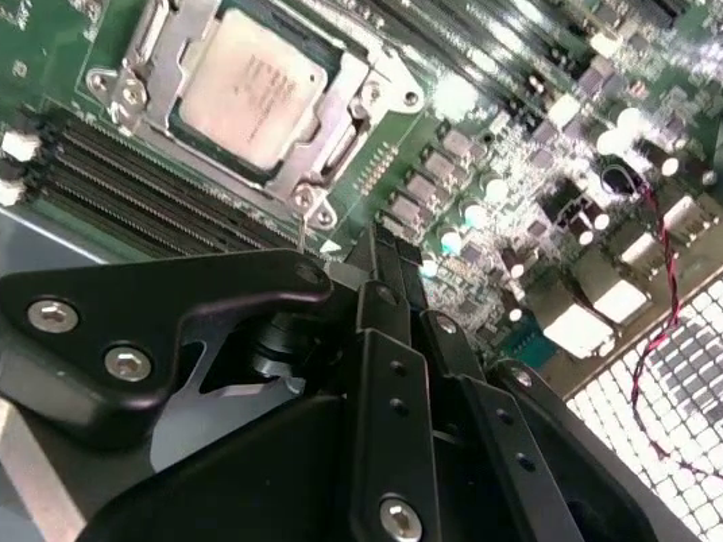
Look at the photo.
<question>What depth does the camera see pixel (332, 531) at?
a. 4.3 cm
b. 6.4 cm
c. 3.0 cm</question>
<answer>b.</answer>
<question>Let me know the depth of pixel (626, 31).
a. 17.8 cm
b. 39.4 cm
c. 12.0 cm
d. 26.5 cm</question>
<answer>a.</answer>
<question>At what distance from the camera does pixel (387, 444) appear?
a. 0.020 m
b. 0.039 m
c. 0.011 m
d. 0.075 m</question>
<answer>d.</answer>
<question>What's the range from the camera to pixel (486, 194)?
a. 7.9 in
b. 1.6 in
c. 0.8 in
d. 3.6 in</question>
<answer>a.</answer>
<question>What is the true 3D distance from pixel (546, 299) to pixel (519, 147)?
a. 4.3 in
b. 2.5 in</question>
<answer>b.</answer>
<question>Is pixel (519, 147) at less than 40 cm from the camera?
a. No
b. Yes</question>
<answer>b.</answer>
